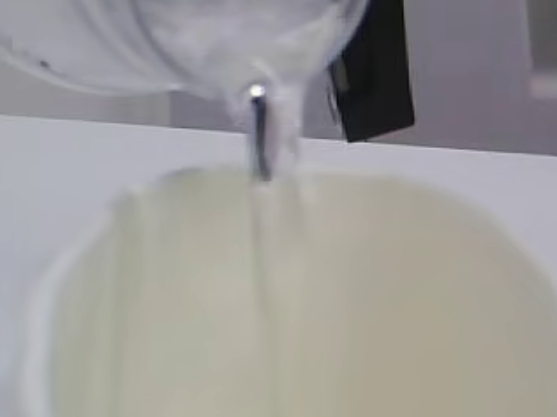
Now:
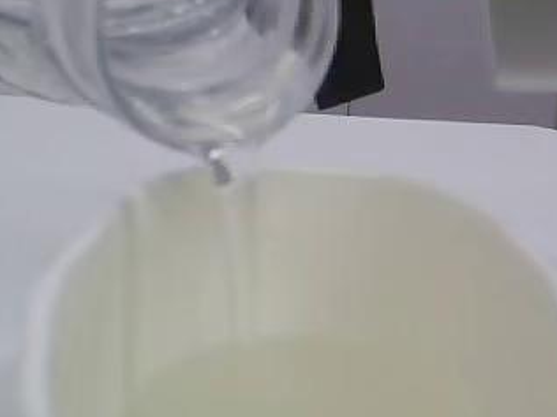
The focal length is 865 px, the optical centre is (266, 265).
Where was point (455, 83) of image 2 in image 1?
[475, 110]
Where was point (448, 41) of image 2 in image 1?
[469, 68]
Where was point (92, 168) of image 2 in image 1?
[119, 189]
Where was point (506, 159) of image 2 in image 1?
[528, 187]
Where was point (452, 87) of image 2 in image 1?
[472, 113]
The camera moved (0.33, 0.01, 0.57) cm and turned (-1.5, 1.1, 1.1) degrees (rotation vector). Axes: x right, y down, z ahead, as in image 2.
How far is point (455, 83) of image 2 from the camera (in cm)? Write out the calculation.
In image 1: (475, 110)
Lens distortion: small
Without the rotation = (475, 110) rotated by (1.5, -1.1, -1.1) degrees = (455, 83)
Shift in x = 455 - 455 = 0 px, too small to triangulate
Depth by eye ≈ 152.6 cm
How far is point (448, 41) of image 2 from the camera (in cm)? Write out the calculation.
In image 1: (469, 68)
Lens distortion: small
Without the rotation = (469, 68) rotated by (1.5, -1.1, -1.1) degrees = (449, 41)
Shift in x = 449 - 448 = 1 px, too small to triangulate
Depth by eye ≈ 148.7 cm
